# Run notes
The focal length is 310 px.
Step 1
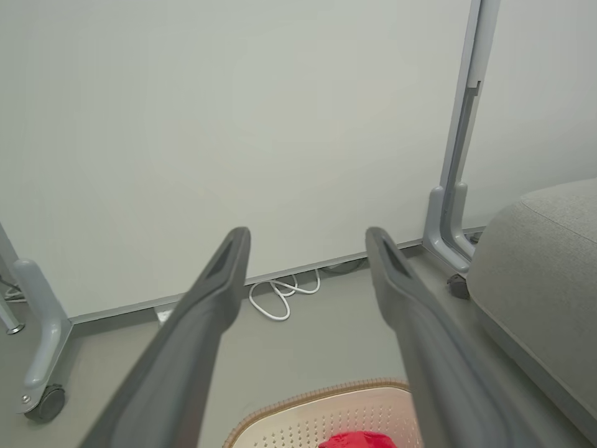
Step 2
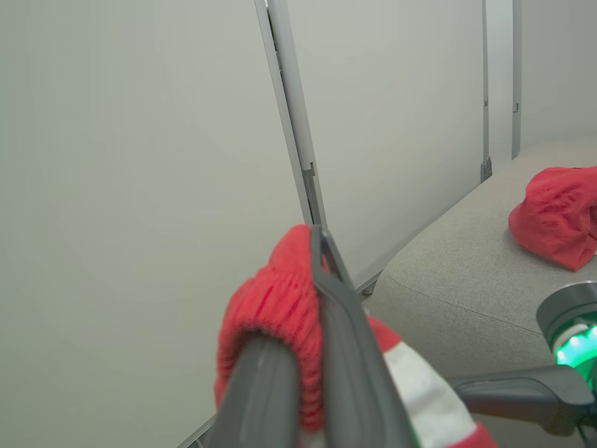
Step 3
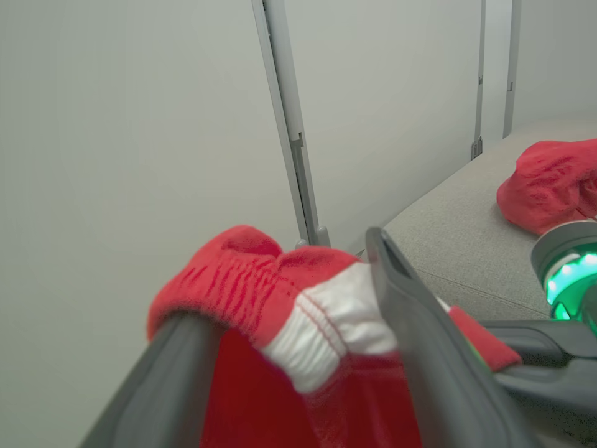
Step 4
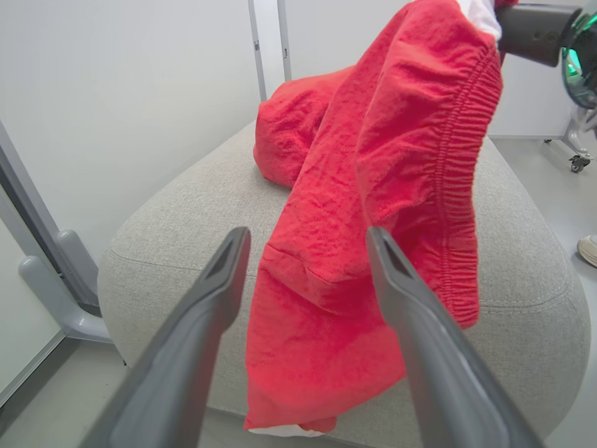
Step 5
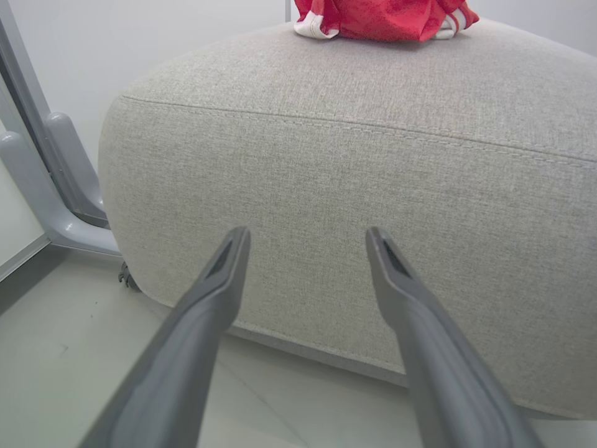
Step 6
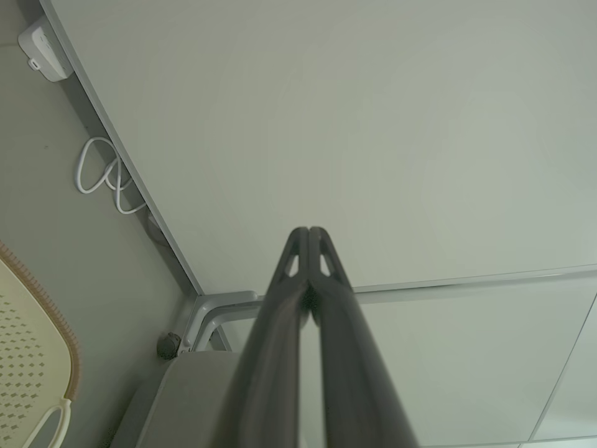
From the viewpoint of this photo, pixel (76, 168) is 0.646 metres away.
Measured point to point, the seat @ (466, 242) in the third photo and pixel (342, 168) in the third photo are 0.453 metres apart.
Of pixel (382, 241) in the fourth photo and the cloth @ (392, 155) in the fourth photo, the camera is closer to pixel (382, 241) in the fourth photo.
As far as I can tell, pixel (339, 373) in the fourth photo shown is 0.195 metres from the camera.
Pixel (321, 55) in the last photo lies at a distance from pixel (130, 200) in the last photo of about 0.592 metres.
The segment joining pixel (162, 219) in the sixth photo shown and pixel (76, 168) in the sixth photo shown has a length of 0.216 metres.
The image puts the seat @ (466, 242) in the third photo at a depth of 0.445 metres.
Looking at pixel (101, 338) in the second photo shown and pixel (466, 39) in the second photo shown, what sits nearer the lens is pixel (101, 338) in the second photo shown.
